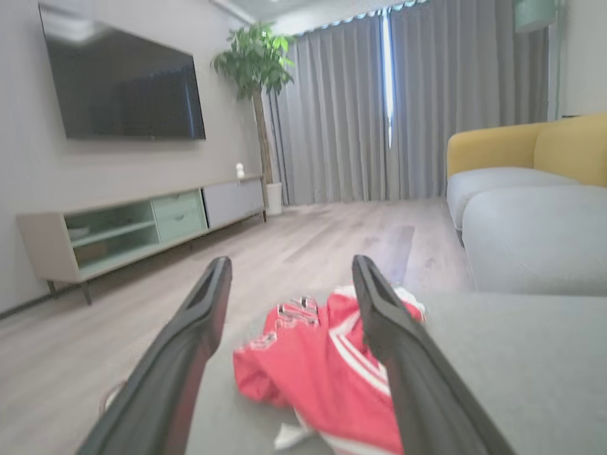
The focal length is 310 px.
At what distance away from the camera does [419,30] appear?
3.316 meters

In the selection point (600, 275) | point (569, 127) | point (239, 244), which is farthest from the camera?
point (239, 244)

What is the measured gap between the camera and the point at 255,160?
12.117 ft

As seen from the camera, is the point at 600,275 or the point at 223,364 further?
the point at 600,275

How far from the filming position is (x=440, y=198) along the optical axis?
343.7 cm

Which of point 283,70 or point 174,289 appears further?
point 283,70

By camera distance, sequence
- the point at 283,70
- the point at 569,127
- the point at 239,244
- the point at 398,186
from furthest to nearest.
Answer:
the point at 398,186
the point at 283,70
the point at 239,244
the point at 569,127

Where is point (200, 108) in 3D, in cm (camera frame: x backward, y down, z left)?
(-273.6, -105.8, 91.1)

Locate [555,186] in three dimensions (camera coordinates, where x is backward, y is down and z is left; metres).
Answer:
(-1.435, -0.189, -1.151)

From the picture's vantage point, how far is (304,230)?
8.739 ft

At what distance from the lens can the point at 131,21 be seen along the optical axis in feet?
7.251

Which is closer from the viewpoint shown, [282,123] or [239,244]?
[239,244]

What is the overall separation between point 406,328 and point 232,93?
11.994 ft

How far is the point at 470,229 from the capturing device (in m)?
1.300

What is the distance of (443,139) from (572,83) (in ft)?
3.798

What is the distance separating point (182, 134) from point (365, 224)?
66.58 inches

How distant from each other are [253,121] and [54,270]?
2.721 metres

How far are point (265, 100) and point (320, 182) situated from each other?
126.3 centimetres

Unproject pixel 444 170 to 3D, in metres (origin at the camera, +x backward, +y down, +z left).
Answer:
(-3.517, -0.634, -1.560)

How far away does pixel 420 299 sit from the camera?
482mm

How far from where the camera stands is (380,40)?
3.461m

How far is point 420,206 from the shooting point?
3161mm

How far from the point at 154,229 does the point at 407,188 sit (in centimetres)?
283.8
